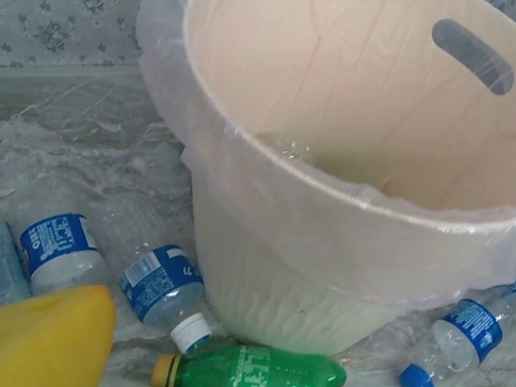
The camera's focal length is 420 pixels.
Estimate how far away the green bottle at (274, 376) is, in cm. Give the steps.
True size ≈ 16.2 cm
Edges: (151, 376), (345, 376)
Size in the image = 345 - 151 = 194 px
Depth = focal length × true size / size in the image = 420 × 16.2 / 194 = 35.1 cm
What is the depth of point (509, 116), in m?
0.337
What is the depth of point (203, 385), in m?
0.336
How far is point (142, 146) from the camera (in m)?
0.528
